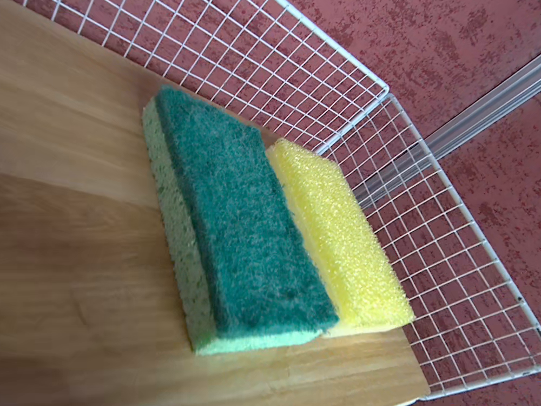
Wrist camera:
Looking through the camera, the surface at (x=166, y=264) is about 5.6 inches away.
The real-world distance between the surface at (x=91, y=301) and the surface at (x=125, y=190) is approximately 2.0 inches.
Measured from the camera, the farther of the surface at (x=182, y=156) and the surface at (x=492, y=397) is the surface at (x=492, y=397).
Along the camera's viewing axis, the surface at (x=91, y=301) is 4.3 inches out.
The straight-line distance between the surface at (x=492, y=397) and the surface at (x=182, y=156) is 26.9 inches.
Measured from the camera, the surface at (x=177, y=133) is 6.2 inches away.
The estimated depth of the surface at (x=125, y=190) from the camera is 5.8 inches.
